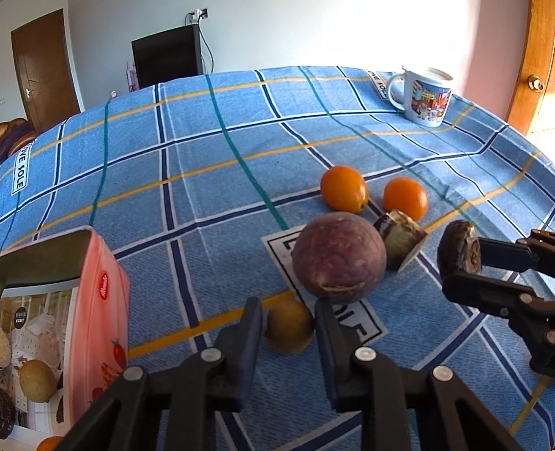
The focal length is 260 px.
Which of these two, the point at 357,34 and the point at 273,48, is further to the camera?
the point at 273,48

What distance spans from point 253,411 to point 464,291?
0.398 feet

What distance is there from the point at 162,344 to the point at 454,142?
45.3 centimetres

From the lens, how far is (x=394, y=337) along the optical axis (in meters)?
0.124

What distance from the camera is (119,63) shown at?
188.4cm

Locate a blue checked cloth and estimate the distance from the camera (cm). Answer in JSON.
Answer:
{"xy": [218, 188], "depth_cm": 22.0}

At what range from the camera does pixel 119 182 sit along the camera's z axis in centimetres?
23.8

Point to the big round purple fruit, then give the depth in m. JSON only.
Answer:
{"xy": [338, 262], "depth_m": 0.115}

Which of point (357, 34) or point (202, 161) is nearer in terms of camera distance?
point (202, 161)

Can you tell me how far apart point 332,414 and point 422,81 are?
439mm

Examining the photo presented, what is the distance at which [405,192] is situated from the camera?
17.8cm

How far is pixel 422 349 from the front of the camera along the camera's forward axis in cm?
11.6

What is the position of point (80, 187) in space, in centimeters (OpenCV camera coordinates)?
(-22.9, -4.7, 23.5)

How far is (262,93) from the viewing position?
344 millimetres

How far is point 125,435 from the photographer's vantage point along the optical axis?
0.039 m

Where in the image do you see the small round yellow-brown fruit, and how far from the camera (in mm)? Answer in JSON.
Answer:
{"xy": [290, 330], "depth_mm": 105}

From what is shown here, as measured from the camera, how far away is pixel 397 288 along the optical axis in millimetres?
148

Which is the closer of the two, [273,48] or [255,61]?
[273,48]

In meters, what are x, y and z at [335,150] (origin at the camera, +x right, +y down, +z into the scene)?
(0.063, -0.083, 0.274)

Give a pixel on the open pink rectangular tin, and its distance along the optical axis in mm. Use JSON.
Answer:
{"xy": [104, 298], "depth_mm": 109}

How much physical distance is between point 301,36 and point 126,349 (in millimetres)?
1383
